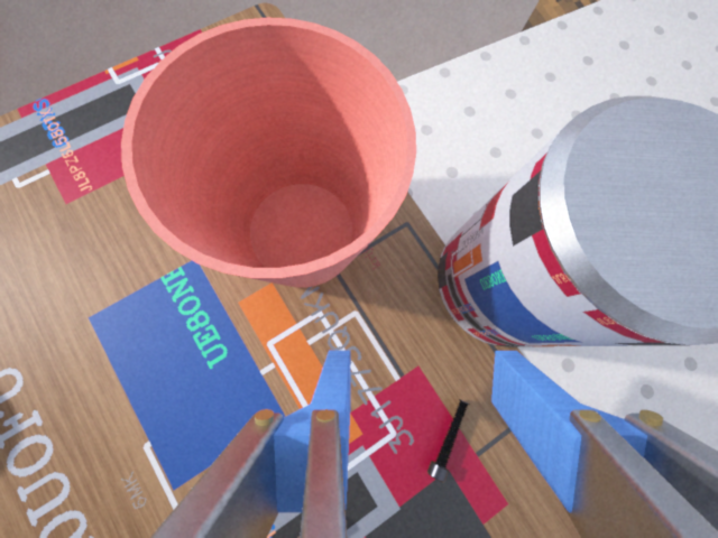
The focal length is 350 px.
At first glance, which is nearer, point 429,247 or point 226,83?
point 226,83

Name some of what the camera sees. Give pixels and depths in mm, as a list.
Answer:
- can [598,235]: 91 mm
- bolt [448,445]: 174 mm
- cup [269,149]: 171 mm

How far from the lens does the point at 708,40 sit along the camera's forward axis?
25.2cm

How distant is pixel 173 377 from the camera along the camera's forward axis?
179 mm

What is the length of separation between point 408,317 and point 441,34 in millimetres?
702

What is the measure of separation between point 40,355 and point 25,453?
0.04 metres

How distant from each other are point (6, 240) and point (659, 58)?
42.6cm

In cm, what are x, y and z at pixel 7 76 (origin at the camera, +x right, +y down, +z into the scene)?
(-40.4, -22.1, 40.2)

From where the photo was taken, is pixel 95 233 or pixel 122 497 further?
pixel 95 233

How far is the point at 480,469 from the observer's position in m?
0.18

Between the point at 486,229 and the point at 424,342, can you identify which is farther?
the point at 424,342

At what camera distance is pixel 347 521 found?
17.0 centimetres

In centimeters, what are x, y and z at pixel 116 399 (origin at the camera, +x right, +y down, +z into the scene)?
(-12.2, 6.5, 17.5)

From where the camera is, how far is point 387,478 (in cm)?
17.5

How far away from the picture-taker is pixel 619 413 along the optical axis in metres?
0.19

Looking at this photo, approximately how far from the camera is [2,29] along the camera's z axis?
0.36 m

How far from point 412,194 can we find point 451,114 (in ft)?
0.20

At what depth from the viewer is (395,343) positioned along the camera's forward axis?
0.623ft
